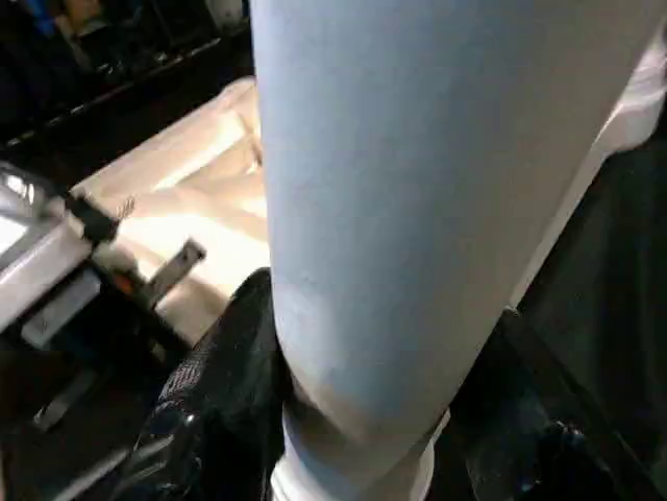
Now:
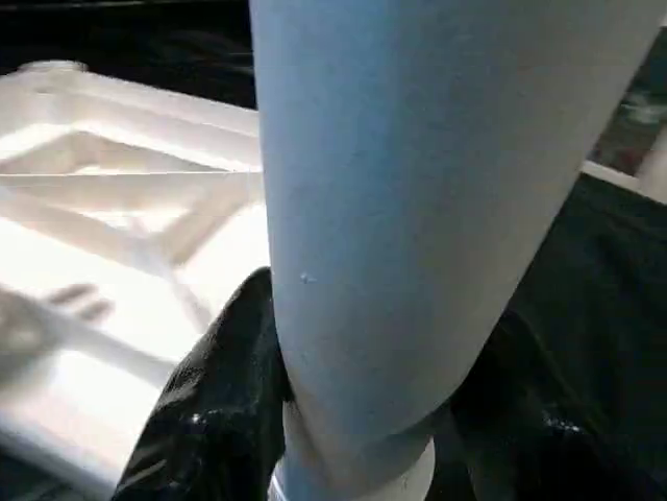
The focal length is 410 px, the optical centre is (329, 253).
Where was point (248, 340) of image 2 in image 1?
on the gripper
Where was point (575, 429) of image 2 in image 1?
on the gripper
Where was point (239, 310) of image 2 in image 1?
on the gripper
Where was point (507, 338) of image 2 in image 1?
on the gripper
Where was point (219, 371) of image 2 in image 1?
on the gripper
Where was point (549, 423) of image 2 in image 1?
on the gripper
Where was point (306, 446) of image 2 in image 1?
on the gripper
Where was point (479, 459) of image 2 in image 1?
on the gripper
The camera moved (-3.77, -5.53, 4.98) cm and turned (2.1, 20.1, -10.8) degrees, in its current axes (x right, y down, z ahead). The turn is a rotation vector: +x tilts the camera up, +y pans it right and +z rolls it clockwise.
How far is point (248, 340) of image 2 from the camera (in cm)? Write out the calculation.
Same point in image 1: it moves with the camera, so can't triangulate
Estimated depth ≈ 7.0 cm
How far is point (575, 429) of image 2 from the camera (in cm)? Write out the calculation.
Same point in image 1: it moves with the camera, so can't triangulate
Estimated depth ≈ 5.7 cm
